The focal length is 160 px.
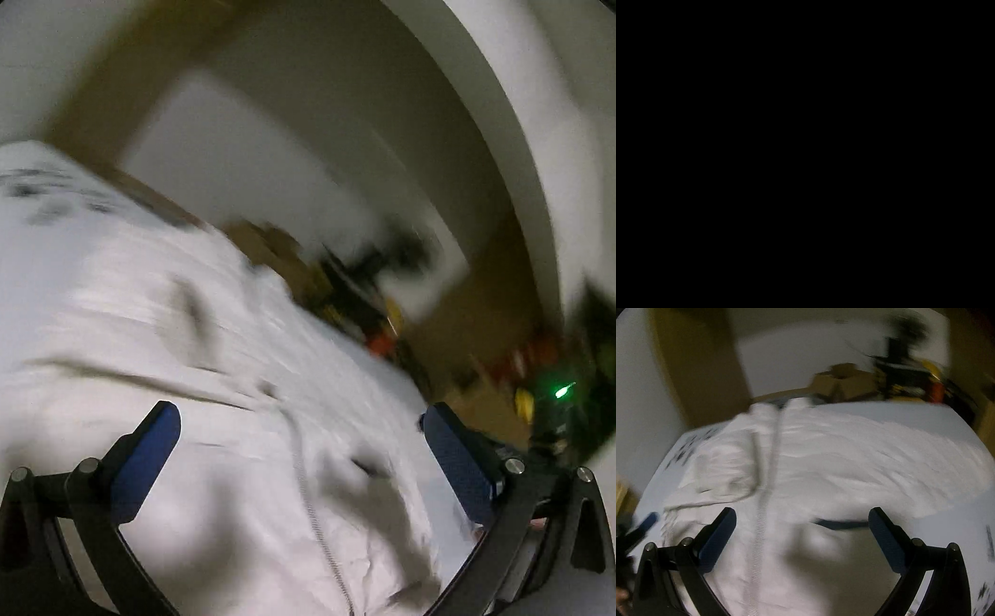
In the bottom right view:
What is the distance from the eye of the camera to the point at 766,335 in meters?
1.212

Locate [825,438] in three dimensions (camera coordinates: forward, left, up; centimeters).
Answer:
(39.3, -5.1, 6.0)

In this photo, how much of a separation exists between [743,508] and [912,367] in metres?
1.605

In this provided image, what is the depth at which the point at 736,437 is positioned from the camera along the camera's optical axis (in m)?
0.444

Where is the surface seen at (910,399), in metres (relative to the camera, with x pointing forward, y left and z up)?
(1.175, -1.019, 0.603)

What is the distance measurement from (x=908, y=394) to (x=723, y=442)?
1.556 meters

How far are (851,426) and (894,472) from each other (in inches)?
6.86

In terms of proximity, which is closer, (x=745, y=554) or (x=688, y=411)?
(x=745, y=554)

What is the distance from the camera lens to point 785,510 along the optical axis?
252mm

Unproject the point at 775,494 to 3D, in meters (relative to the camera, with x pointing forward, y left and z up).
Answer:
(0.290, 0.057, -0.061)

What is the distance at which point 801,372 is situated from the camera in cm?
153.9

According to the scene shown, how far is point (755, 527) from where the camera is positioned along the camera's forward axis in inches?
9.59

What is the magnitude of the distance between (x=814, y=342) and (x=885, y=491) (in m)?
1.653

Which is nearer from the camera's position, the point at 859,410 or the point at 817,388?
the point at 859,410

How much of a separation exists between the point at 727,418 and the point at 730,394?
10.00 inches

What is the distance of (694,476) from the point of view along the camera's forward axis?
14.56 inches

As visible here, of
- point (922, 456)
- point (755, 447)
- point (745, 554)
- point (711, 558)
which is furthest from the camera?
point (755, 447)

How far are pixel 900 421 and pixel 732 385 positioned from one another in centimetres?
146.2

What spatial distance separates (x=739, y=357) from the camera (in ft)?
4.452

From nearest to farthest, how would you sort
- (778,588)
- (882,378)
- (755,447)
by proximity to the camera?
(778,588) → (755,447) → (882,378)

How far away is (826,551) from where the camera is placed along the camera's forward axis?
19.5cm

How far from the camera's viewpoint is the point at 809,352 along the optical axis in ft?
4.466

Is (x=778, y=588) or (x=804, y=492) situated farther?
(x=804, y=492)
